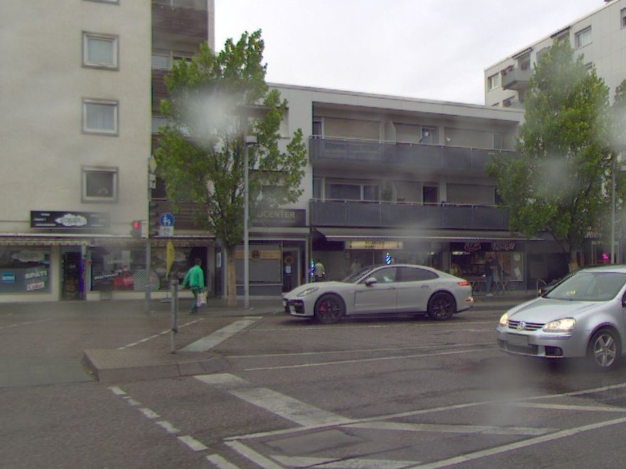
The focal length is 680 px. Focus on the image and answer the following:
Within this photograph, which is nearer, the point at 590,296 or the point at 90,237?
the point at 590,296

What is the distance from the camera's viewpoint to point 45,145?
95.7 ft

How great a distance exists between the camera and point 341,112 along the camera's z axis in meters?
32.6

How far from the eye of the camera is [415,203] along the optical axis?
3204 centimetres

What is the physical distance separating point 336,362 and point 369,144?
22.4m

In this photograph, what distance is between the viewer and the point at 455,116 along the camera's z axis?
3447 centimetres

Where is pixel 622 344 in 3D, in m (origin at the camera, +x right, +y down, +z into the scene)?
(4.54, 1.55, 9.52)

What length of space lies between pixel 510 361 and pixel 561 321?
953 millimetres

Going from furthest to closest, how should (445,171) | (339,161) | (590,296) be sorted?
(445,171)
(339,161)
(590,296)

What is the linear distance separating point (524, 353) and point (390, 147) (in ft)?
75.0

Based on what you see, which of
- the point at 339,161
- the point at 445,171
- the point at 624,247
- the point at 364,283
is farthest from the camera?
the point at 624,247

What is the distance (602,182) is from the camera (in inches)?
1168

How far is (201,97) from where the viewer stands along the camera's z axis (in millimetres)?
26395

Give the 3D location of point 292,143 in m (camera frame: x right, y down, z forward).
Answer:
(-0.65, -3.13, 24.65)

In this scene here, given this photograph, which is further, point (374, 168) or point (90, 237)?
point (374, 168)

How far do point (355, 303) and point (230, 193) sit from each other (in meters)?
9.19

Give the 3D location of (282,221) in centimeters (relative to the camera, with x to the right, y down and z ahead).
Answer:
(-126, -55, 3047)

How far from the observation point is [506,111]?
34370mm

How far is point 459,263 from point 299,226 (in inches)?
334

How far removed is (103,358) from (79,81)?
2254cm

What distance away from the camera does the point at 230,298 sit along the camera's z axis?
2448 cm

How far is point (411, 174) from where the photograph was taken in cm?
3351

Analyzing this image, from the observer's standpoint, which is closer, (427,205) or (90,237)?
(90,237)
